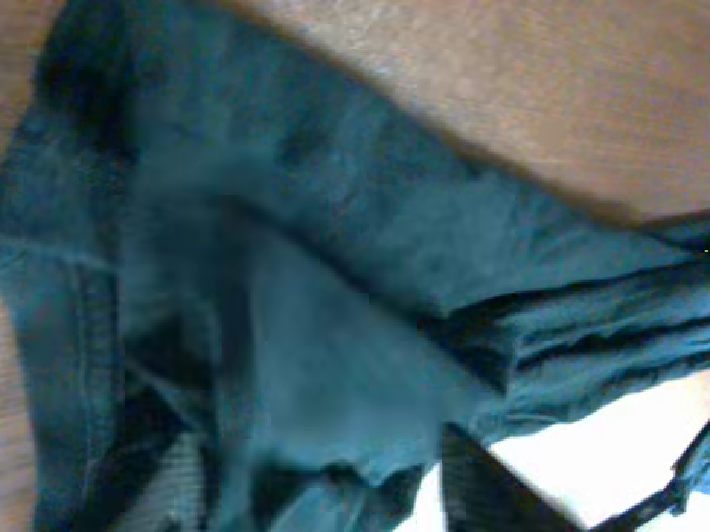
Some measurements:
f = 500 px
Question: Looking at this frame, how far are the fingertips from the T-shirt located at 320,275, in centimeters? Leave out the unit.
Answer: 6.4

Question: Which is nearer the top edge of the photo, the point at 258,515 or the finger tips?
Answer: the finger tips

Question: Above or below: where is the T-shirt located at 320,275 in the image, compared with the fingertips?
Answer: above

